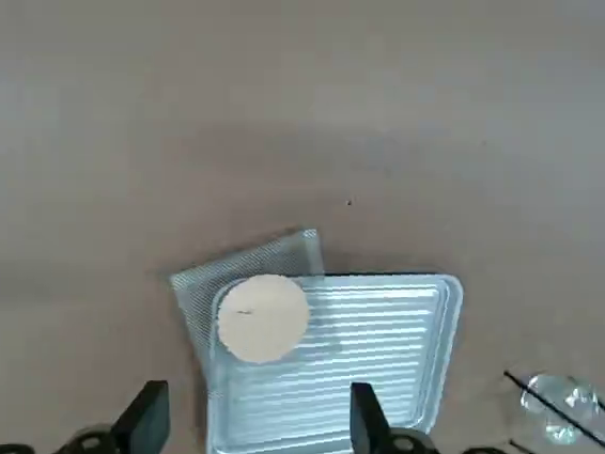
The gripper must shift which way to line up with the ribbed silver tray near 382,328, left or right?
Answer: Right
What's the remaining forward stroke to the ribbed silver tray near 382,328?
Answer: 26.2 cm
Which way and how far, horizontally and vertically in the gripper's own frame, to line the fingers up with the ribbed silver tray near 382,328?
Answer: Right: 10.4 cm, down: 5.0 cm
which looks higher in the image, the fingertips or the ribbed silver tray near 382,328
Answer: The ribbed silver tray near 382,328
